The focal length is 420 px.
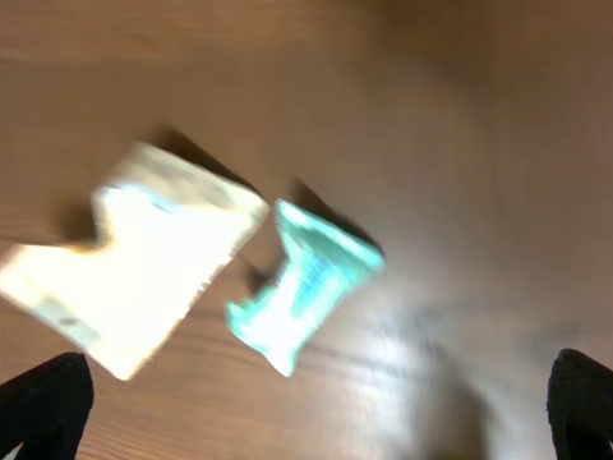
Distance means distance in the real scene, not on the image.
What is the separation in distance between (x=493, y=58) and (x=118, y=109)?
323 mm

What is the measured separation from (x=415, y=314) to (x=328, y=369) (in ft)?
0.294

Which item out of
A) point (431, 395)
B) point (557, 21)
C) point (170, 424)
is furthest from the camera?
point (170, 424)

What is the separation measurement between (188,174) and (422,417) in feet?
0.907

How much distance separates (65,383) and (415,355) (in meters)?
0.296

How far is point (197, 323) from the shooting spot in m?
0.389

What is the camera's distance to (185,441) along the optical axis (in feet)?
1.343

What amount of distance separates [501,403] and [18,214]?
19.63 inches

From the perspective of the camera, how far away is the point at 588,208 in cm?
29.3

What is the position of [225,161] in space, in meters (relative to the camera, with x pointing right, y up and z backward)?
(-0.072, 0.060, -0.361)

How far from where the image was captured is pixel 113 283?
38.8cm

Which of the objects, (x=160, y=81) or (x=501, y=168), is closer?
(x=501, y=168)

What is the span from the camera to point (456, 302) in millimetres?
324

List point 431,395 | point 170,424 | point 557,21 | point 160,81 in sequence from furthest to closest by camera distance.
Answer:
point 170,424, point 160,81, point 431,395, point 557,21

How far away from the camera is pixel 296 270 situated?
307 millimetres

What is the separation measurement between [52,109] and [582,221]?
1.562 ft

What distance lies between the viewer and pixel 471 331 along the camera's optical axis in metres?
0.323

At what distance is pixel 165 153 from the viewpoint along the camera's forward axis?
34.0 cm

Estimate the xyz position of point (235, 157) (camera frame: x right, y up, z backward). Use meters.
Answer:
(-0.062, 0.063, -0.358)

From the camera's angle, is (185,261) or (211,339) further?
(211,339)

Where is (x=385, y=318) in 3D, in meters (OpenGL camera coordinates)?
(0.063, -0.072, -0.340)

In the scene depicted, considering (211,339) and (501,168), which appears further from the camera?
(211,339)

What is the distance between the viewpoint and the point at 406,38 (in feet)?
1.020
